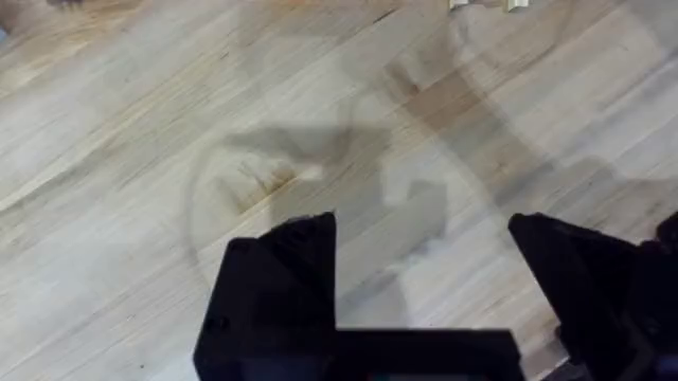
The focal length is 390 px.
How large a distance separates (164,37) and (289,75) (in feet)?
0.44

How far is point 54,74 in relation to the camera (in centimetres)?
39.1

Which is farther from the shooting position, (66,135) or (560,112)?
(560,112)

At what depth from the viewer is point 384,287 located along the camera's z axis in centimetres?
43.2

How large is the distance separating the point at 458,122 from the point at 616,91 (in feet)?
0.64

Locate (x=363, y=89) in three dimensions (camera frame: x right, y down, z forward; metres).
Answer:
(0.031, -0.115, 0.421)

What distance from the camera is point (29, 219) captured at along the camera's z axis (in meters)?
0.39

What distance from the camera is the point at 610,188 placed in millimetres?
454

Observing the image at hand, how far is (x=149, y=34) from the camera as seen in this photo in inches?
15.66

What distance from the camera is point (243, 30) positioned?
406 millimetres

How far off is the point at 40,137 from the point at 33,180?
1.77 inches

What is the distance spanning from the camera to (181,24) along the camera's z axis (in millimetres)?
400

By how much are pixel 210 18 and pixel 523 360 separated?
1.700ft

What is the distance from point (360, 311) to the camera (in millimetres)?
431

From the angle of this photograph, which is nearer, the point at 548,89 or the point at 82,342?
the point at 82,342

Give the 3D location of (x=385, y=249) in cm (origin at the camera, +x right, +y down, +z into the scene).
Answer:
(5.5, 6.1, 43.0)

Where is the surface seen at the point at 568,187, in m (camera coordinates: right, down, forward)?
(0.270, -0.008, 0.448)

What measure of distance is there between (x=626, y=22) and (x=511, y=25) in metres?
0.14

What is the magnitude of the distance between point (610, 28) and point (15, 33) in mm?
642

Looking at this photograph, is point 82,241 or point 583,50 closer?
point 82,241

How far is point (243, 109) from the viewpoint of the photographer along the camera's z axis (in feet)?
1.34
